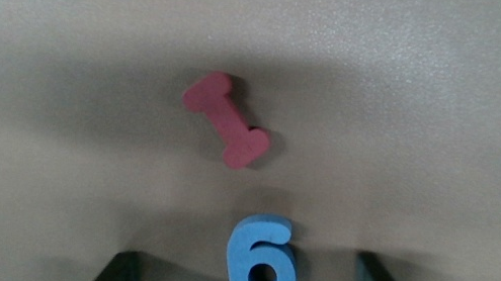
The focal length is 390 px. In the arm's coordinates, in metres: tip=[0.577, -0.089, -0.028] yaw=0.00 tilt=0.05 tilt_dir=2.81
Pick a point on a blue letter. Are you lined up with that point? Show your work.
Blue letter: at (261, 264)
Spot straight below the gripper: (247, 259)
Gap right in the image: about 0.008 m
Gap up in the image: about 0.008 m
Image right, in the arm's axes = (cos(yaw), sin(yaw)) = (cos(0.00), sin(0.00)) = (1.000, 0.000)
Image up, in the arm's axes = (-sin(yaw), cos(yaw)) = (0.000, 1.000)
Move = gap right * image right + gap up * image up = 0.008 * (1.000, 0.000) + 0.008 * (0.000, 1.000) = (0.008, 0.008) m
Target = tip + move = (0.577, -0.089) + (0.008, 0.008) = (0.585, -0.081) m
Distance to move = sqrt(0.008^2 + 0.008^2) = 0.011 m
Lined up (within 0.02 m)? 0.011 < 0.02, so yes
